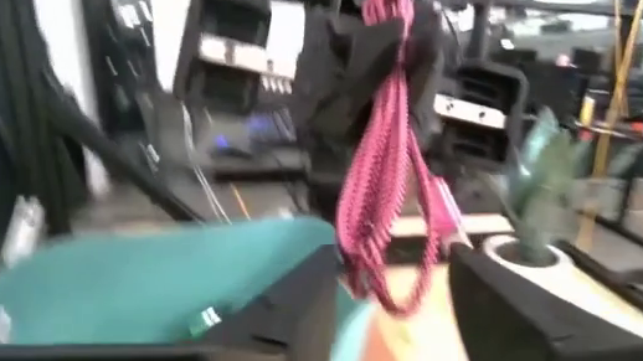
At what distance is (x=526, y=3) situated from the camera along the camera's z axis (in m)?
3.32

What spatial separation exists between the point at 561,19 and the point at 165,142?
11.365 feet

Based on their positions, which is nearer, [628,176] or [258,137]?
[258,137]

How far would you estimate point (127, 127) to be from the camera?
3.27m

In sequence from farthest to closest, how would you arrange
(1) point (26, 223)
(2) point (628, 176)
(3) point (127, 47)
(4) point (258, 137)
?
1. (3) point (127, 47)
2. (2) point (628, 176)
3. (4) point (258, 137)
4. (1) point (26, 223)

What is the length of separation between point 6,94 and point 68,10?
9.759 feet

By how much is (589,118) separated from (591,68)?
1.087 feet

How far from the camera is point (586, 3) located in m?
3.31

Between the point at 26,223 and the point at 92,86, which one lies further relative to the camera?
the point at 92,86

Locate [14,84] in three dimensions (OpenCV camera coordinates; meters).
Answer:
(-0.330, -0.103, 0.463)

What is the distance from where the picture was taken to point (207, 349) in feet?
0.12

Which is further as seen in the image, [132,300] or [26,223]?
[26,223]

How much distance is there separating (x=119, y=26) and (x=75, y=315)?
10.534 ft

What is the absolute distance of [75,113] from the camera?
0.48m

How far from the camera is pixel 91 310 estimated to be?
376mm

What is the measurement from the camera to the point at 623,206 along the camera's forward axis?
9.115 ft

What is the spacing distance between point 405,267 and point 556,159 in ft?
0.88

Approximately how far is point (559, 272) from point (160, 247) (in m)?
0.42

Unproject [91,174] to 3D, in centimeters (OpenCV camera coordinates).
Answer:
(-181.6, -4.8, 334.7)

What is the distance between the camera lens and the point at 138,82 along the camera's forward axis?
3162mm

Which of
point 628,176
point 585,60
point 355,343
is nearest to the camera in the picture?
point 355,343

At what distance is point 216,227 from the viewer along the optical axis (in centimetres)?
41.1

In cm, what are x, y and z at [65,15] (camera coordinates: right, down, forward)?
(-170.7, -110.4, 285.3)
